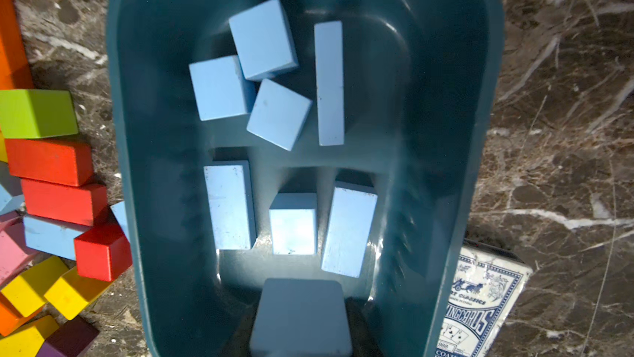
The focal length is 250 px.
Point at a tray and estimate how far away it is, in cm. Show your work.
Location: (128, 99)
Opposite edges: (120, 168), (479, 168)
Span in pixels = 479 - 120 = 359 px
True span ~ 16.7 cm
Distance from the camera = focal length * true span / span in pixels = 250 * 16.7 / 359 = 11.6 cm
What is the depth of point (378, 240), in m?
0.185
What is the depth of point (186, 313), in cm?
17.8
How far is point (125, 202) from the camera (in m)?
0.131
